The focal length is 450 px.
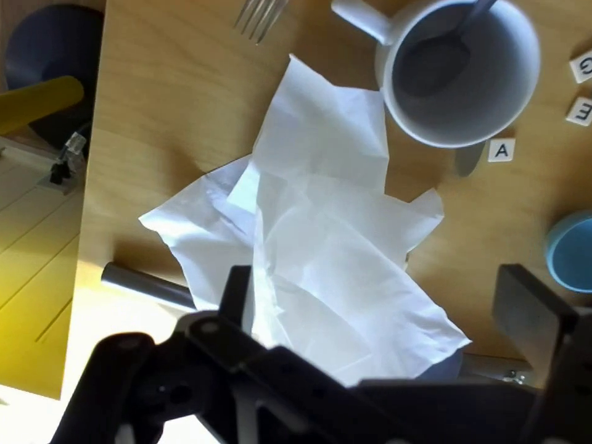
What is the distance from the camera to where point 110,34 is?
33.6cm

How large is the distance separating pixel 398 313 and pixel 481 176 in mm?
130

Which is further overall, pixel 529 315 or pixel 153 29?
pixel 153 29

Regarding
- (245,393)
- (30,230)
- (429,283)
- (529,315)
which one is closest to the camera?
(245,393)

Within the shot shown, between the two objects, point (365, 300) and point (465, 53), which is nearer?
point (465, 53)

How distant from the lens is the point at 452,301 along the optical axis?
1.392 feet

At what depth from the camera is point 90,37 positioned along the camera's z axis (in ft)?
3.377

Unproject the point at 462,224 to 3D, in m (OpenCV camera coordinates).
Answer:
(0.142, 0.002, 0.388)

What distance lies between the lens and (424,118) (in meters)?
0.298

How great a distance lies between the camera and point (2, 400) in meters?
0.602

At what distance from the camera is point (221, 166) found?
1.239 ft

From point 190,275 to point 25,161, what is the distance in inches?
38.98

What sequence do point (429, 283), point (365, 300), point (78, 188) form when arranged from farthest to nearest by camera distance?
point (78, 188)
point (429, 283)
point (365, 300)

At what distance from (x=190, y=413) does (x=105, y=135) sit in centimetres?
31.1

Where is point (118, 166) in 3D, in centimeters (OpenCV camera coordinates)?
(-15.1, -4.7, 38.3)

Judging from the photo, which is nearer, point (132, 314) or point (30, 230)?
point (132, 314)

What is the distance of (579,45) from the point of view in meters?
0.319

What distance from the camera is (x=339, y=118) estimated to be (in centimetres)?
34.8

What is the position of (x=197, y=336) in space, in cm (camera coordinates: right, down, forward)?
(-2.4, 2.8, 11.1)

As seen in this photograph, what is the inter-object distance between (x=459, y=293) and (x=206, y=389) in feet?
1.151

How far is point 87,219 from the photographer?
40.9cm

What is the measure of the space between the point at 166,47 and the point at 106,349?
28.8cm

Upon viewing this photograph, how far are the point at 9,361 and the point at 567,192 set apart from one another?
72.8cm
